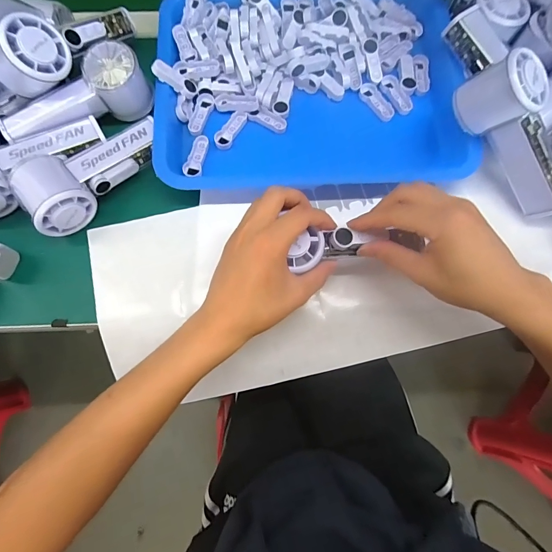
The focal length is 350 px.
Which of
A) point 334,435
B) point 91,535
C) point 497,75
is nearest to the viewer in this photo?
point 497,75

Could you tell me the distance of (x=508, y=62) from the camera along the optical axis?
298 millimetres

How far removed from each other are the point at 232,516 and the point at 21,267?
0.349 m

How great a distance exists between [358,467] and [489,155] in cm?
36.0

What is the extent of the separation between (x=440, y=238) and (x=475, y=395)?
0.974 m

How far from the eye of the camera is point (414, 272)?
27.8 cm

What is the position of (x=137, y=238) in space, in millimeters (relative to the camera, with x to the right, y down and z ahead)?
(-141, -39, 354)

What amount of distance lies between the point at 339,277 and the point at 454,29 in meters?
0.285

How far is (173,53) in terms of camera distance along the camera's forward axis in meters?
0.381

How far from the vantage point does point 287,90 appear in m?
0.390

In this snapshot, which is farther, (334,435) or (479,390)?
(479,390)

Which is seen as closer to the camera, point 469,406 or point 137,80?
point 137,80

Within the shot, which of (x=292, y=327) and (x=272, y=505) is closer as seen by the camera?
(x=292, y=327)

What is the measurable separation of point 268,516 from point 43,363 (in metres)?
1.066

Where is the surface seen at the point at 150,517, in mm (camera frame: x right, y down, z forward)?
(-335, 644, 950)

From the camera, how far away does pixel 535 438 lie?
2.782 ft

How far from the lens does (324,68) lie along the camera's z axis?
0.392 metres

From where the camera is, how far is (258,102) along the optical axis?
380 mm

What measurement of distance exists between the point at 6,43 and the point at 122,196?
15.4cm

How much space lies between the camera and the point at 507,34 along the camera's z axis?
0.372 m

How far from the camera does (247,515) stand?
39.3 cm

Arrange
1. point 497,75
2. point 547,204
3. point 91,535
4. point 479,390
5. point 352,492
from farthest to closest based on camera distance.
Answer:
point 479,390
point 91,535
point 352,492
point 547,204
point 497,75

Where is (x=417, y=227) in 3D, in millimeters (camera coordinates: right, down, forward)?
(104, -36, 262)
